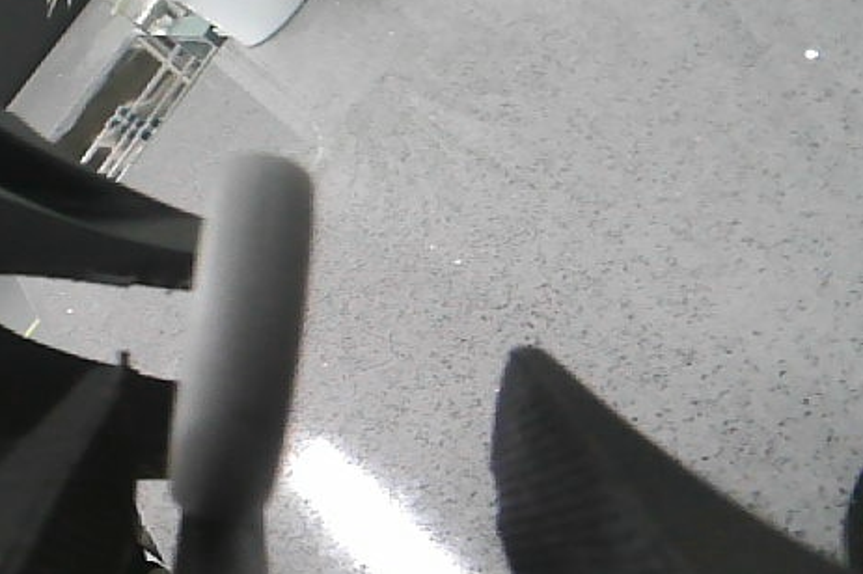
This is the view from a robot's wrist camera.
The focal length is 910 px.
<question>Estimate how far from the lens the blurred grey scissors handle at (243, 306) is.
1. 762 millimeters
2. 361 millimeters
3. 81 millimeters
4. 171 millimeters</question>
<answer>3</answer>
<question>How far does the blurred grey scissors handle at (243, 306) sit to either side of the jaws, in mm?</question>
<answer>Left by 8 millimeters</answer>
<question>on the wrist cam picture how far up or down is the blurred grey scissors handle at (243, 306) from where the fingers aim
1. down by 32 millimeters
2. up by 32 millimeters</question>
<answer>2</answer>
